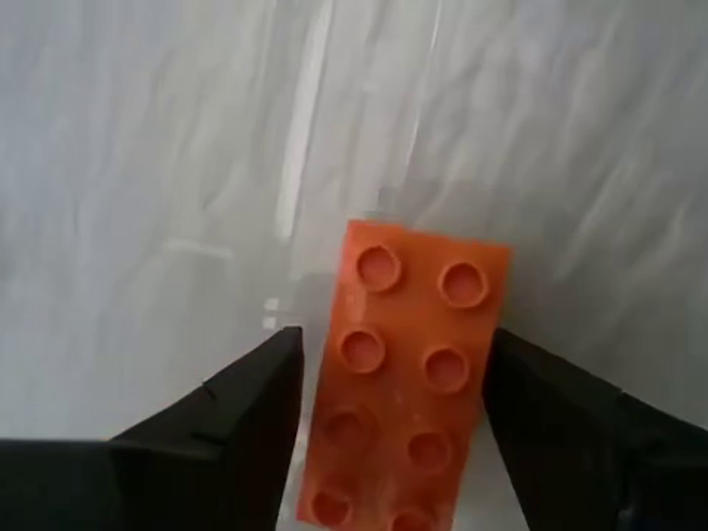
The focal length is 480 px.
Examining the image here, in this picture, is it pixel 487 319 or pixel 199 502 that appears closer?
pixel 199 502

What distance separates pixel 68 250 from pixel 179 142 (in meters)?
0.04

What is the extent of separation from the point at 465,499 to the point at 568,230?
2.62 inches

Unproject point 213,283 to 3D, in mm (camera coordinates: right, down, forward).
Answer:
(-36, 5, 119)

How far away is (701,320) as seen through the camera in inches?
4.13

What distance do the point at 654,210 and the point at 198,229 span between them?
10.5 cm

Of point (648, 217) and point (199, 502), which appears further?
point (648, 217)

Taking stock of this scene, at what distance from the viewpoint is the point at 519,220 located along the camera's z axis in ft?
0.36

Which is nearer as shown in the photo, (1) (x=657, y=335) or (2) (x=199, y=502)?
(2) (x=199, y=502)

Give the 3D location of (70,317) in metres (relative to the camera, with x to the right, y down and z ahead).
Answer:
(-0.076, 0.014, 0.124)

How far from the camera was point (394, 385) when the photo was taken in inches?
3.43

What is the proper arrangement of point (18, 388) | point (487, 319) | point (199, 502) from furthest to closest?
1. point (18, 388)
2. point (487, 319)
3. point (199, 502)

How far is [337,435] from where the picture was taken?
0.09 meters

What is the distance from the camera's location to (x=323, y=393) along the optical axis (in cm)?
8.8

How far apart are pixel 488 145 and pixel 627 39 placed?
1.40 inches

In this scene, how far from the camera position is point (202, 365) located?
0.396ft

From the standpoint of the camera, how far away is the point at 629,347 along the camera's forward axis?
0.11 metres

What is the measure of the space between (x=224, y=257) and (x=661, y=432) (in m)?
0.09

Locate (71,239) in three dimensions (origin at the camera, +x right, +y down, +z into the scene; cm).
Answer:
(-7.5, -0.7, 12.3)

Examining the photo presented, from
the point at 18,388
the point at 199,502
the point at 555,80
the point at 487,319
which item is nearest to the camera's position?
the point at 199,502

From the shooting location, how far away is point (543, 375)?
0.08 metres

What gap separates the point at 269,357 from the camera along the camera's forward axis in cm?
8.8

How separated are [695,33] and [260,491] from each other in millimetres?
123
